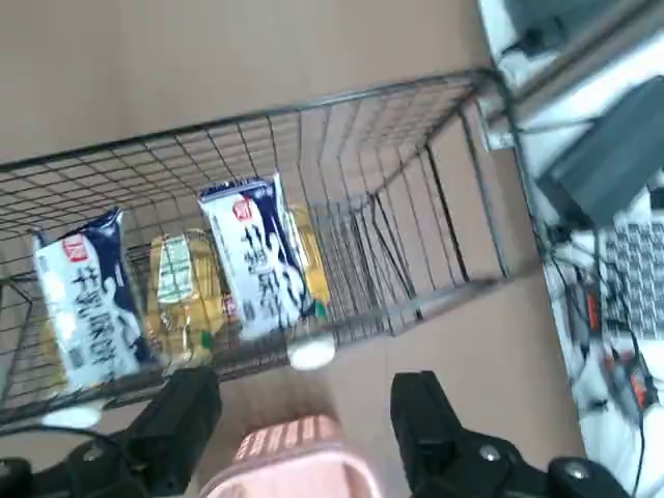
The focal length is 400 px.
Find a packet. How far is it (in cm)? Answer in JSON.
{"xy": [245, 210], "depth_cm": 22.4}
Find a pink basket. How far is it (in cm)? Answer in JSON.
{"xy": [294, 459], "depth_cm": 41.3}
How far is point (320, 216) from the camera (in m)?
0.60
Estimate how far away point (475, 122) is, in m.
0.63
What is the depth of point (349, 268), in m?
0.60
